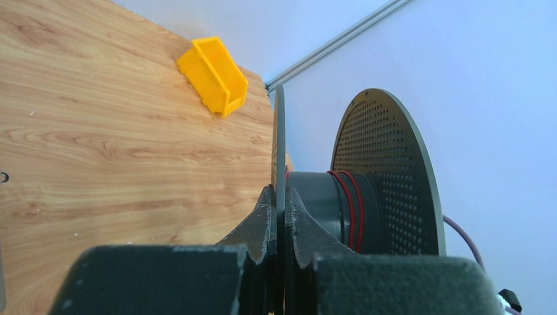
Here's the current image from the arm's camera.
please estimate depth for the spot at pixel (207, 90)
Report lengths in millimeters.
About 670 mm
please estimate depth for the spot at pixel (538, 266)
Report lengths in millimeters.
About 681 mm
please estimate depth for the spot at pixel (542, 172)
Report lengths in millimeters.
About 685 mm
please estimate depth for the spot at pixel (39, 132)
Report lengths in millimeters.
About 375 mm
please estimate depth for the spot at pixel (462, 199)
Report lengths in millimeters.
About 767 mm
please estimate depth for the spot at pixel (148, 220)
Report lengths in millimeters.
About 451 mm
